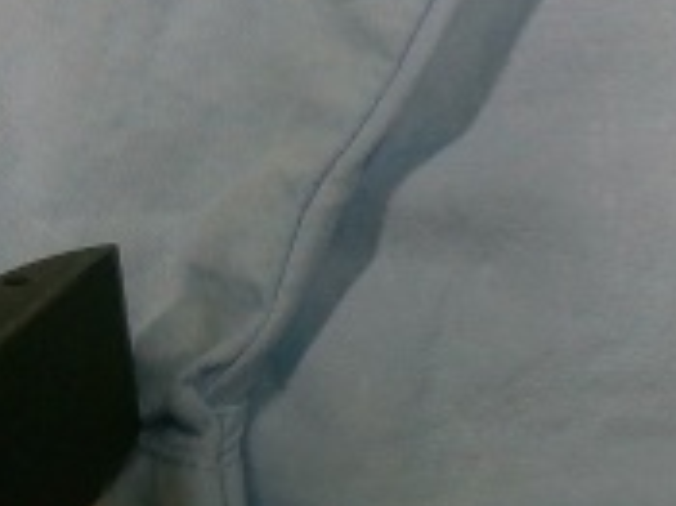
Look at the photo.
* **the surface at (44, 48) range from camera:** 6.0 inches.
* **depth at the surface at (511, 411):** 4.7 inches.
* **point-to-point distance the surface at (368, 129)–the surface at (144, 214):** 1.5 inches.
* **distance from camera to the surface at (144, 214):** 5.5 inches.
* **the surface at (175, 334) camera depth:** 5.0 inches.
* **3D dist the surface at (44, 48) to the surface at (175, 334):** 2.4 inches.
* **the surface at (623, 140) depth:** 5.1 inches.
